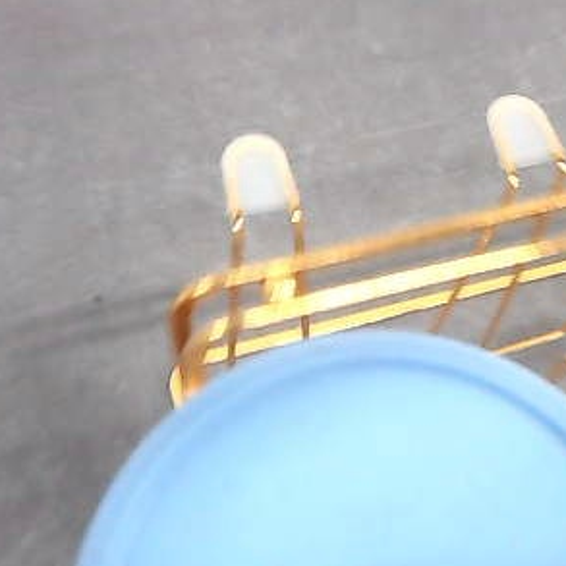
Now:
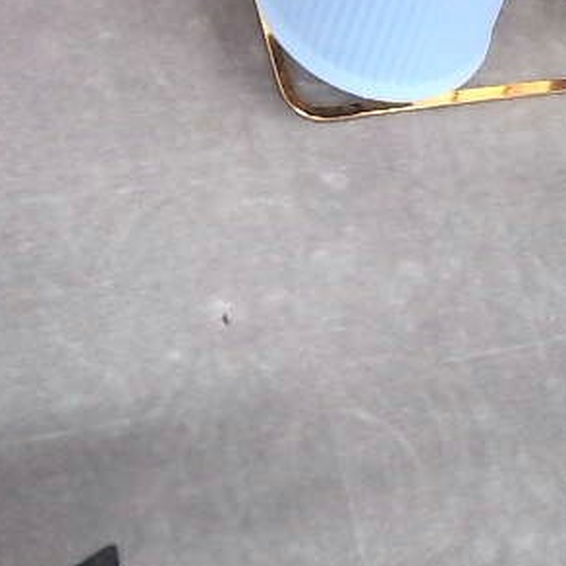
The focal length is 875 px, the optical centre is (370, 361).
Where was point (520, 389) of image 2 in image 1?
out of view
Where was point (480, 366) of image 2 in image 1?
out of view
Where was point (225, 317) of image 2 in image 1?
out of view
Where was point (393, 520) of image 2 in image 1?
out of view
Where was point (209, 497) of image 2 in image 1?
out of view
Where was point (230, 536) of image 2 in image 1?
out of view
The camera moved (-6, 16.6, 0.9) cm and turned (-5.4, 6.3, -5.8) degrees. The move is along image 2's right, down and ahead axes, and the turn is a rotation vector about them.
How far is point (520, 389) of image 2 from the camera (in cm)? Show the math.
Same point in image 1: out of view, so can't triangulate
Depth by eye ≈ 31.9 cm
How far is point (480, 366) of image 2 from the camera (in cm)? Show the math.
Same point in image 1: out of view, so can't triangulate
Depth by eye ≈ 31.8 cm
